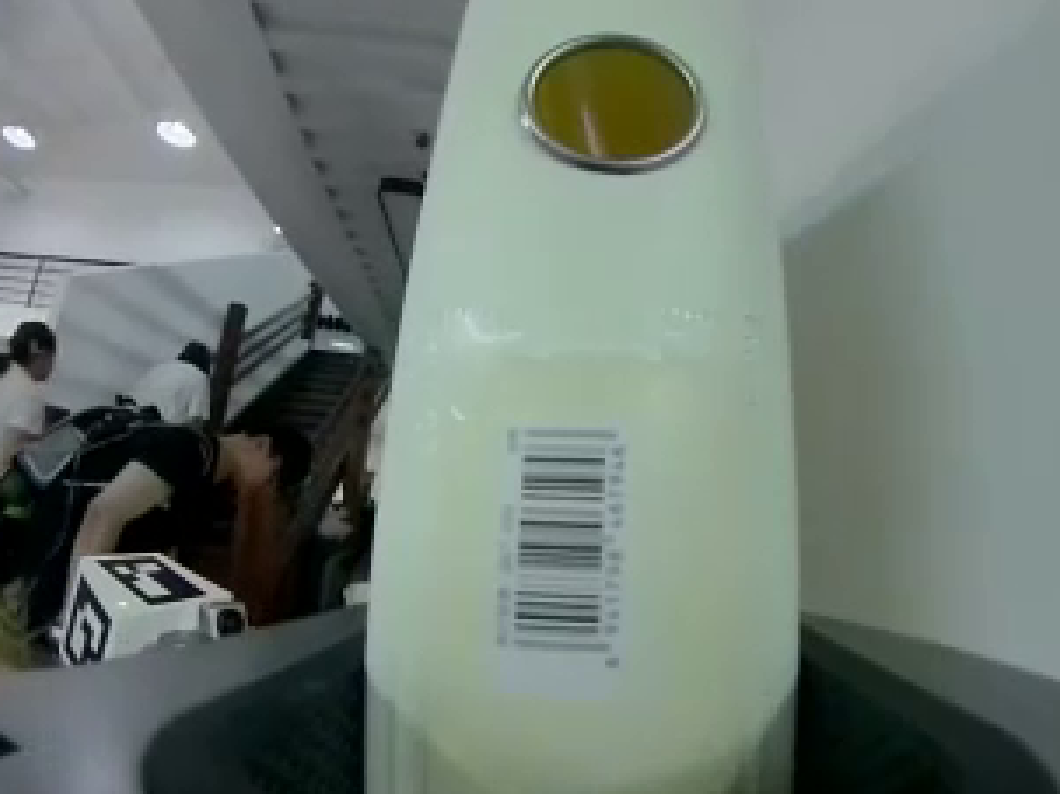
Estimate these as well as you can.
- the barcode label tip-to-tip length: 1.4 inches
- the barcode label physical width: 0.7 inches
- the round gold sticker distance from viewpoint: 3.7 inches
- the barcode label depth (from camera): 2.9 inches
